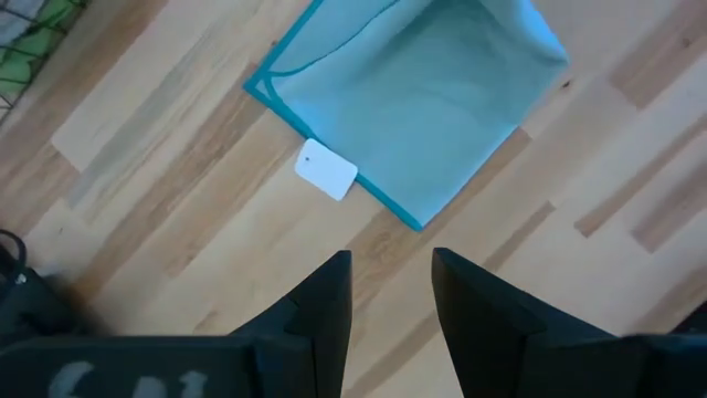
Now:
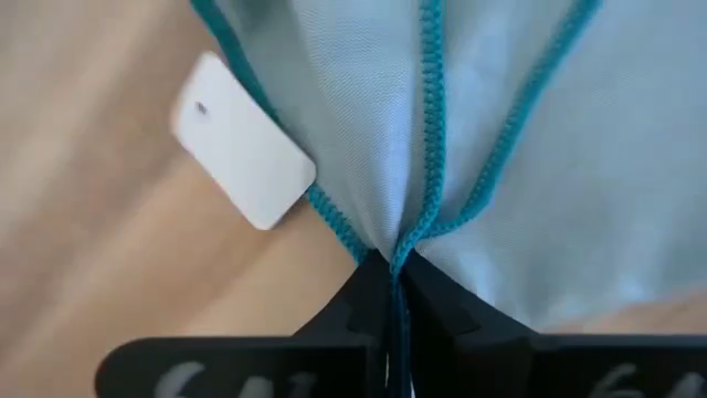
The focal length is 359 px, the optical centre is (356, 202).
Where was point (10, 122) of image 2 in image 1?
[169, 136]
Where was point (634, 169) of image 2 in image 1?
[403, 147]
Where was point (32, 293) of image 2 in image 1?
[167, 207]
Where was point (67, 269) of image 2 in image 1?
[183, 196]
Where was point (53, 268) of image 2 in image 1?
[178, 195]
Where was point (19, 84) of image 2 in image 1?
[175, 122]
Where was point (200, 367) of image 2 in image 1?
on the gripper
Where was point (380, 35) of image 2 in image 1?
[307, 102]
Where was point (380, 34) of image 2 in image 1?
[307, 102]
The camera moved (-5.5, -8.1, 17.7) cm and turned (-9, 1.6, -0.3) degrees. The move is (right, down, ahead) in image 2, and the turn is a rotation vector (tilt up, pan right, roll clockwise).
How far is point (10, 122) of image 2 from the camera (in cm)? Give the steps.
Same point in image 1: (169, 136)
Lens distortion: small
Corrected for the turn = (169, 136) rotated by (9, -1.6, 0.3) degrees = (148, 73)
Parallax in x = 148 - 10 = 138 px
Pixels from centre = 148 - 356 = -208 px
Depth = (focal length * move right - pixels from centre * move ahead) / parallax = (359 * (-5.5) - (-208) * 17.7) / 138 = (-1974.5 - (-3681.6)) / 138 = 1707.1 / 138 = 12.4 cm
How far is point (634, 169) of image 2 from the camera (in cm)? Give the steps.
Same point in image 1: (403, 147)
Lens distortion: small
Corrected for the turn = (403, 147) rotated by (9, -1.6, 0.3) degrees = (395, 88)
Parallax in x = 395 - 634 = -239 px
Pixels from centre = 395 - 356 = 39 px
Depth = (focal length * move right - pixels from centre * move ahead) / parallax = (359 * (-5.5) - 39 * 17.7) / (-239) = (-1974.5 - 690.3) / (-239) = -2664.8 / (-239) = 11.1 cm
